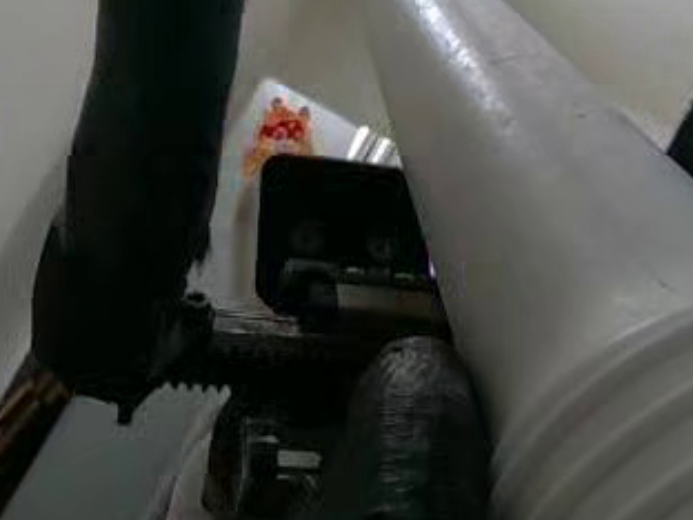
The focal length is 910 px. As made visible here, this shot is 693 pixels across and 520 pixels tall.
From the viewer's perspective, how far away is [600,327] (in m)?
0.073

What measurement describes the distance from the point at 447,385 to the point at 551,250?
0.017 m

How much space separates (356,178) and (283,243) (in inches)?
0.78

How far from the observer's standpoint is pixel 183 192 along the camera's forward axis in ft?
0.374

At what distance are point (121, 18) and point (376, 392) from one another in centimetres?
5.6

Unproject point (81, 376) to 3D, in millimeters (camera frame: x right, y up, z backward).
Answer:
(-36, -16, -128)

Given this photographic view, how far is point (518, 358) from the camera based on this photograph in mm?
80

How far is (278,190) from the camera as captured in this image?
7.23 inches

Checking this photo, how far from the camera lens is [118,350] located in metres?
0.124

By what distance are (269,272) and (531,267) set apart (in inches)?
4.01

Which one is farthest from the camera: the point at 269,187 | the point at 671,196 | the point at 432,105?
the point at 269,187

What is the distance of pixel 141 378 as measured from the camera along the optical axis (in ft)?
0.434

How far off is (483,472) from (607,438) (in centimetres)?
1.1

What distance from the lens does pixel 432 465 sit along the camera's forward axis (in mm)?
71

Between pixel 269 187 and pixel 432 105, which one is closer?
pixel 432 105

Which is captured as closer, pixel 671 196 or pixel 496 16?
pixel 671 196

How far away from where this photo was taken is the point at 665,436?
0.219 feet

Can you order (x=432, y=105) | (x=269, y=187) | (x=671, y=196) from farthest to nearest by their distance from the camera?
(x=269, y=187) → (x=432, y=105) → (x=671, y=196)

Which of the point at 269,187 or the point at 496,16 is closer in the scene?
the point at 496,16

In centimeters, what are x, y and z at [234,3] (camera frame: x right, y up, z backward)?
(-1.3, 3.0, -10.9)

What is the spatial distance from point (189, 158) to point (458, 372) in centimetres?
4.8

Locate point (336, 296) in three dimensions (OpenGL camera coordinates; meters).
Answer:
(-0.001, -0.006, -0.155)

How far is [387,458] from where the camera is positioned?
0.072 m
